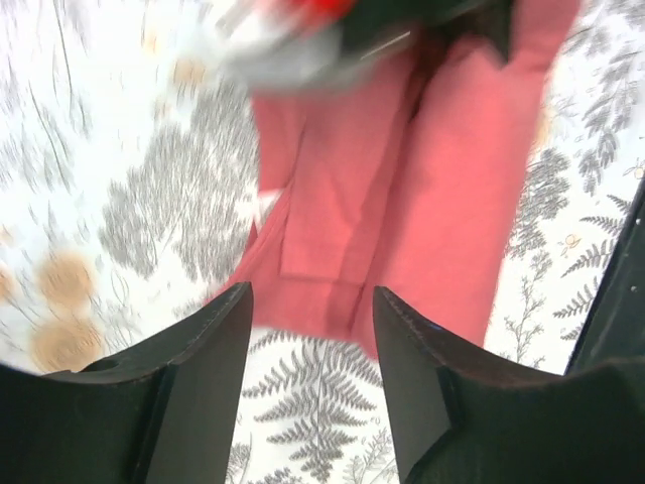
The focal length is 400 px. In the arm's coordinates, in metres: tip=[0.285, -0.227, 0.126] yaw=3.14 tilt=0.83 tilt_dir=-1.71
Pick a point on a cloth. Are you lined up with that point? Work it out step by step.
Cloth: at (399, 199)
Spot straight below the gripper: (289, 265)
Gap right in the image ≈ 0.059 m
Gap up in the image ≈ 0.039 m
Image right, in the arm's axes = (cos(yaw), sin(yaw)) = (cos(3.14), sin(3.14)) = (-1.000, 0.002)
Image up, in the arm's axes = (-sin(yaw), cos(yaw)) = (-0.002, -1.000)
Move = gap right × image right + gap up × image up = 0.059 × (-1.000, 0.002) + 0.039 × (-0.002, -1.000) = (-0.059, -0.039) m
New position = tip + move = (0.285, -0.227) + (-0.059, -0.039) = (0.226, -0.266) m
Distance to move = √((-0.059)² + (-0.039)²) = 0.071 m
Lined up (within 0.02 m)? 0.071 ≥ 0.02, so no
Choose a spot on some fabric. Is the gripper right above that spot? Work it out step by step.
Fabric: at (151, 91)
Spot straight below the gripper: (289, 265)
Gap right in the image ≈ -0.081 m
Gap up in the image ≈ 0.104 m
Image right, in the arm's axes = (cos(yaw), sin(yaw)) = (cos(3.14), sin(3.14)) = (-1.000, 0.002)
Image up, in the arm's axes = (-sin(yaw), cos(yaw)) = (-0.002, -1.000)
Move = gap right × image right + gap up × image up = -0.081 × (-1.000, 0.002) + 0.104 × (-0.002, -1.000) = (0.081, -0.104) m
New position = tip + move = (0.285, -0.227) + (0.081, -0.104) = (0.366, -0.331) m
Distance to move = √(0.081² + (-0.104)²) = 0.132 m
Lined up (within 0.02 m)? 0.132 ≥ 0.02, so no
